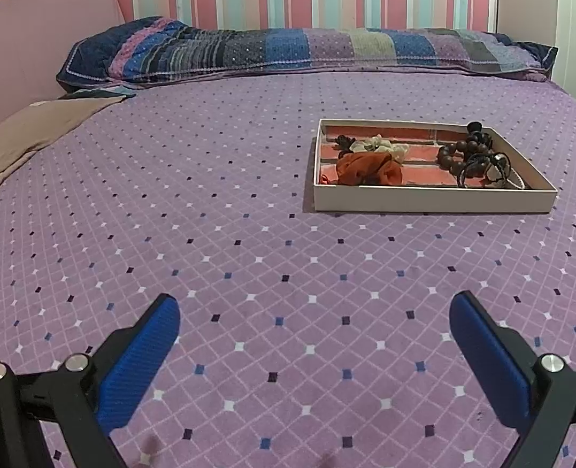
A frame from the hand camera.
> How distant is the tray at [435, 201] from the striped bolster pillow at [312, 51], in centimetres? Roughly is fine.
Taking depth into account, the striped bolster pillow at [312, 51] and the tray at [435, 201] are 95 centimetres apart.
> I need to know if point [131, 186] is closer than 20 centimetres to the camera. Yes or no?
No.
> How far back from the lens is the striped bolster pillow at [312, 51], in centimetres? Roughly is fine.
Relative to the camera, the striped bolster pillow at [312, 51] sits at a depth of 107 centimetres.
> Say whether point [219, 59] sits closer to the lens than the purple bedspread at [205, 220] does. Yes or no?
No.
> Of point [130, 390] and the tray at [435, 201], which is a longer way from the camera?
Of the pair point [130, 390] and the tray at [435, 201], the one farther out is the tray at [435, 201].
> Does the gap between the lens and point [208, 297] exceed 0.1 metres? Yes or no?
Yes.
